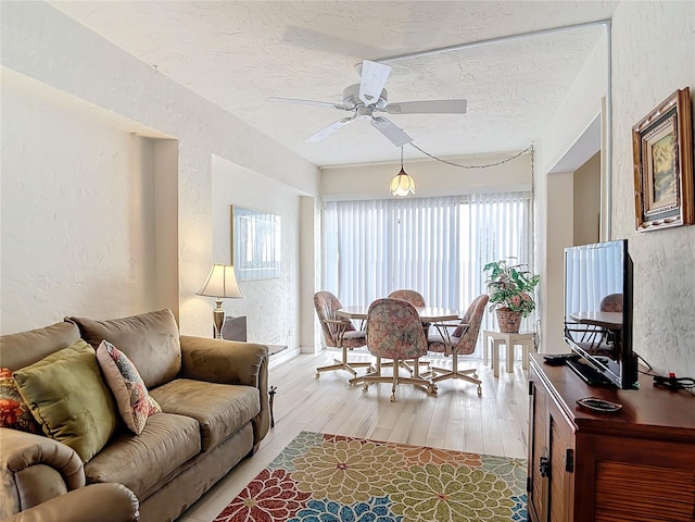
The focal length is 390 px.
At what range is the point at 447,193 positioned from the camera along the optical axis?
5285 millimetres

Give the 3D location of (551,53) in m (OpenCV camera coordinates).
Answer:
(1.32, -1.35, 2.56)

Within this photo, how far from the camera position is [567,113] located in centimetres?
314

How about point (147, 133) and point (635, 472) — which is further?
point (147, 133)

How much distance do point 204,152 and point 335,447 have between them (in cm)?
253

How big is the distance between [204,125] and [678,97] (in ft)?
10.1

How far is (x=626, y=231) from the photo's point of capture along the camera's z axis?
6.44 ft

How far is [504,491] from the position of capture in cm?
223

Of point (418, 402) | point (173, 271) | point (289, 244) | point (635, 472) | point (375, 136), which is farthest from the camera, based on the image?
point (289, 244)

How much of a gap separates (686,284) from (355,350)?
4716 millimetres

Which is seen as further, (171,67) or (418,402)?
(418,402)

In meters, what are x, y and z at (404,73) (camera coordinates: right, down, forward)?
(0.41, -1.34, 2.81)

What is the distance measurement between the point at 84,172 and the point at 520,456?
3.42m

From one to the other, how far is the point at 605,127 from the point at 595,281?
1.20 metres

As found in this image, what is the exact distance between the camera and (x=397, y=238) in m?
5.72

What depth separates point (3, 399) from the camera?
5.19ft

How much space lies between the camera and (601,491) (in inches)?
42.1

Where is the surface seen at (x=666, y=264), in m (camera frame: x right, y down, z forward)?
(1.27, 0.02, 1.57)

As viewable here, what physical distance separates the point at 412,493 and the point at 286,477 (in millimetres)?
753

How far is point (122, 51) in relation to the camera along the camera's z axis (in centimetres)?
250

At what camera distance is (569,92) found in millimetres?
3059

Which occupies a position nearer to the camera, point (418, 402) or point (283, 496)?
point (283, 496)

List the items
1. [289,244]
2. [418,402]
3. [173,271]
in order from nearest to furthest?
1. [173,271]
2. [418,402]
3. [289,244]
